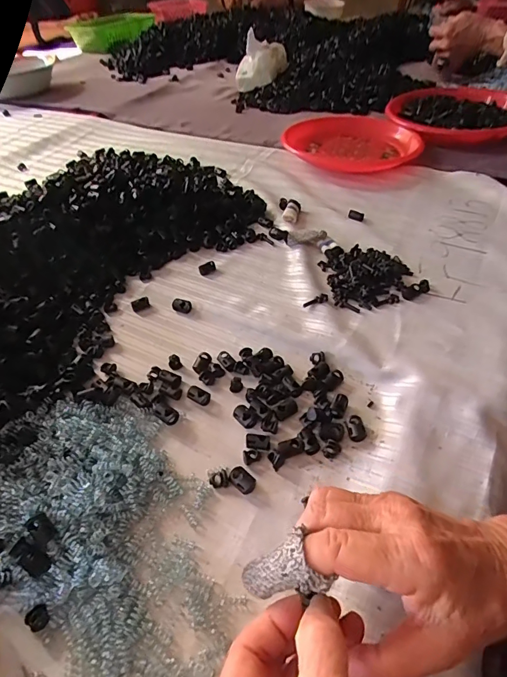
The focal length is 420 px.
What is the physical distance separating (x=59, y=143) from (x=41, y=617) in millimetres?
841

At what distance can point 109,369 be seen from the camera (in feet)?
1.313

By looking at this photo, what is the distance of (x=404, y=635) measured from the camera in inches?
7.76

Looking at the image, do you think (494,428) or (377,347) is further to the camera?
(377,347)

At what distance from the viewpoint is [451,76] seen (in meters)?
0.666

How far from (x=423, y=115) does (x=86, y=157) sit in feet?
1.877

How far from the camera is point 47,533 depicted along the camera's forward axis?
0.274 metres

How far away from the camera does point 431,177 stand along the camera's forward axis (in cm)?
55.6

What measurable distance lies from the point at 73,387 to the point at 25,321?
0.289 ft

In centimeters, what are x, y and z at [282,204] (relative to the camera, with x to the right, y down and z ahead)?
(3.9, -18.3, 57.4)

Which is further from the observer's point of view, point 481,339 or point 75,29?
point 75,29

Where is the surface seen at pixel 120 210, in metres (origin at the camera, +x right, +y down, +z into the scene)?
(-0.167, -0.160, 0.524)

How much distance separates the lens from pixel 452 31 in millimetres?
574

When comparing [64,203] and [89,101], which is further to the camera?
[89,101]

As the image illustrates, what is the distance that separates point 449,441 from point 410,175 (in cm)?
39.1

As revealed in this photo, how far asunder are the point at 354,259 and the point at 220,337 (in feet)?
0.586

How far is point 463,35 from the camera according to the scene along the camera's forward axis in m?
0.556

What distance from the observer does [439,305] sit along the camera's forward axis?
42.0 cm

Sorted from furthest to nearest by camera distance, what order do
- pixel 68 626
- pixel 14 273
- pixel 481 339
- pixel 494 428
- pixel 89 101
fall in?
pixel 89 101, pixel 14 273, pixel 481 339, pixel 494 428, pixel 68 626

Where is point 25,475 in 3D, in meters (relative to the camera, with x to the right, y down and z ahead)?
(-0.161, 0.097, 0.297)

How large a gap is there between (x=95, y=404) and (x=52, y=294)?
6.20 inches

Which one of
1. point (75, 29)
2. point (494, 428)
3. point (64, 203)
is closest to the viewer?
point (494, 428)

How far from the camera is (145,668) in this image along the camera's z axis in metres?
0.238
